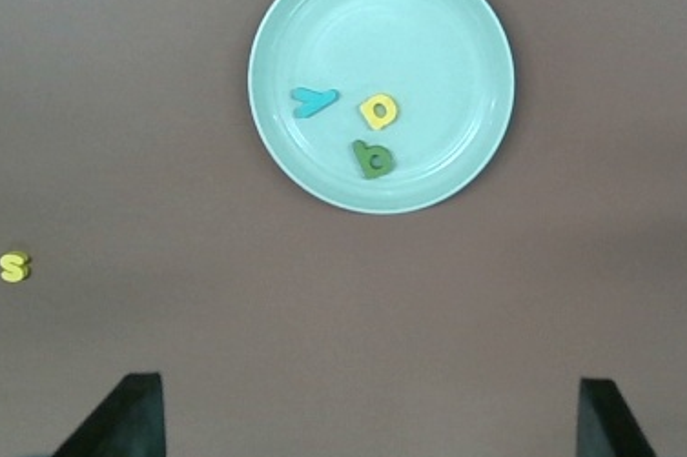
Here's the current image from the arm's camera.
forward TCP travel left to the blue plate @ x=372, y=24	387 millimetres.
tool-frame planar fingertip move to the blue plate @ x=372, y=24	Left by 24 millimetres / up by 102 millimetres.
